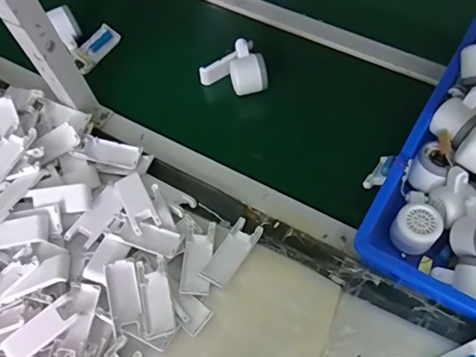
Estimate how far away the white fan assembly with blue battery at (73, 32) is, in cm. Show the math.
Edges: (48, 11), (99, 62)
Actual size ≈ 12.9 cm
Size in the image = sqrt((99 - 48)^2 + (62 - 11)^2) = 72 px
Focal length ≈ 440 px
Distance = focal length * actual size / size in the image = 440 * 12.9 / 72 = 78.8 cm
